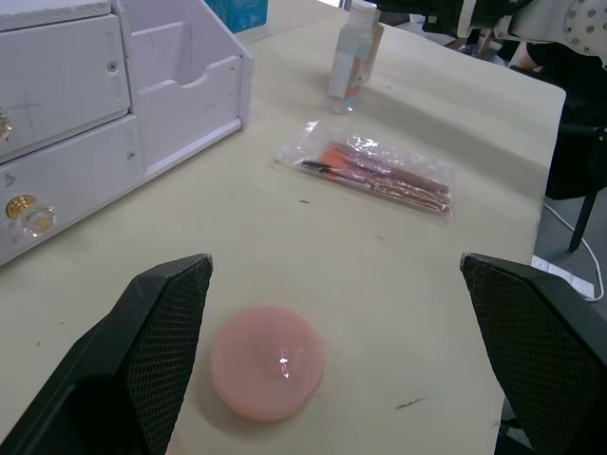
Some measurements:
> Give me the depth of pixel (428, 136). (Unit: cm)
39.2cm.
> Between pixel (302, 153) and pixel (167, 370), which is at greater depth?
Pixel (302, 153).
> Pixel (251, 323) is how far from the camera? (Unit: cm)
19.0cm.
> Checking: how far is pixel (157, 310) from my camera right now? (Unit: cm)
6.7cm.
